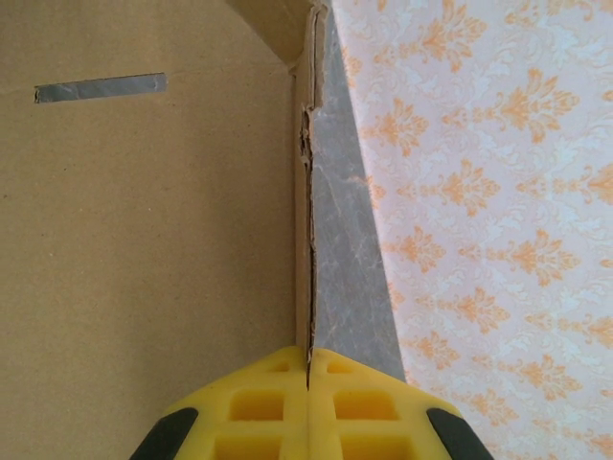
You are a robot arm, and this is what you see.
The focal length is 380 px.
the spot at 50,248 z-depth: 166mm
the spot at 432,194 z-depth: 399mm
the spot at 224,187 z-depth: 151mm
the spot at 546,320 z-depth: 375mm
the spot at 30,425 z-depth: 170mm
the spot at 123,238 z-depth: 161mm
